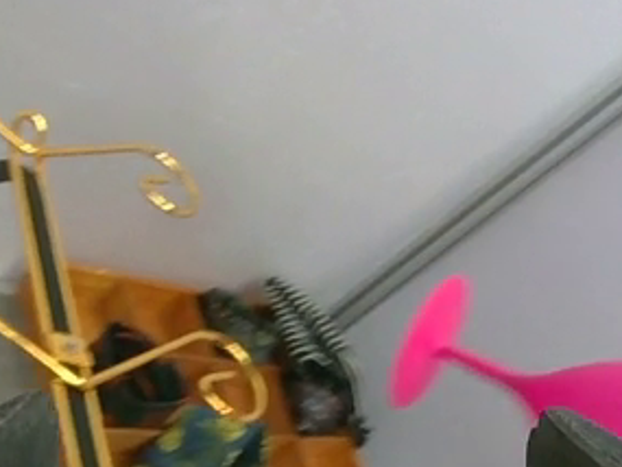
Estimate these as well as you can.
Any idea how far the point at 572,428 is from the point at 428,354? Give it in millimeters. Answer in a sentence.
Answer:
As the crow flies, the point at 572,428 to the point at 428,354 is 308 mm.
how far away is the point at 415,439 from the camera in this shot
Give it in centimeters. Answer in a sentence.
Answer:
In this image, the depth of the point at 415,439 is roughly 100 cm.
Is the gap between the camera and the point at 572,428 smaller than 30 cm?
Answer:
Yes.
